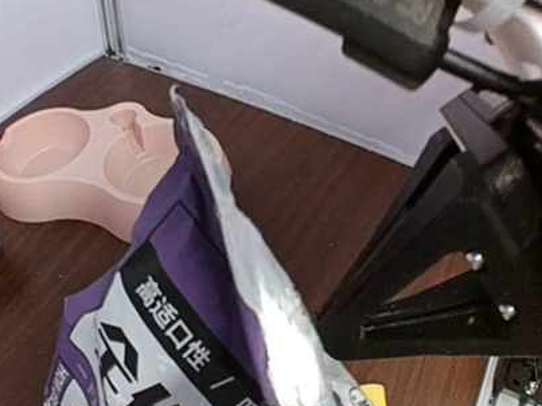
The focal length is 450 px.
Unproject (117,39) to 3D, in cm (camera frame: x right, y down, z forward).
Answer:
(-28.1, -29.8, 76.1)

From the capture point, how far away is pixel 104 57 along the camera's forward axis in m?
0.721

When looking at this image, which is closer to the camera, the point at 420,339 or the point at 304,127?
the point at 420,339

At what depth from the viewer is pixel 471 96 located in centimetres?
14.1

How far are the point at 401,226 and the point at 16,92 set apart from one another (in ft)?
2.278

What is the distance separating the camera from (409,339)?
13.4 cm

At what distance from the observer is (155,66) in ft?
2.504

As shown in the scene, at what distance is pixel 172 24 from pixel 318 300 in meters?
0.514

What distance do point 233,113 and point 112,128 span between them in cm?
18.1

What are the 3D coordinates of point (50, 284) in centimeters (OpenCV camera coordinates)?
(-22.2, 8.2, 41.4)

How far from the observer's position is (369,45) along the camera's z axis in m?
0.093

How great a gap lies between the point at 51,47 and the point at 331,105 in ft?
1.525

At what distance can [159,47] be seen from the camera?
2.429 ft

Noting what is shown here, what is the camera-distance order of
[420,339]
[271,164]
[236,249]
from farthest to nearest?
[271,164] → [420,339] → [236,249]

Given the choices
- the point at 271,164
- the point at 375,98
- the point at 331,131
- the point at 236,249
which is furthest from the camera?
the point at 331,131

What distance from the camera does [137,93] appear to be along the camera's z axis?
652 mm

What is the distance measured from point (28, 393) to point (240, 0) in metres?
0.559

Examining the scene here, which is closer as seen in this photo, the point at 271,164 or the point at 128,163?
the point at 128,163

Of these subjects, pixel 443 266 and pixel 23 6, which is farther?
pixel 23 6

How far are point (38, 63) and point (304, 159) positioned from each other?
0.461m

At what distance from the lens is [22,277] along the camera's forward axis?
1.367 feet

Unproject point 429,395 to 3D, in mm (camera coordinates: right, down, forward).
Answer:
(138, 169, 355)

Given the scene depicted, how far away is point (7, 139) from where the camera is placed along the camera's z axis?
1.631ft
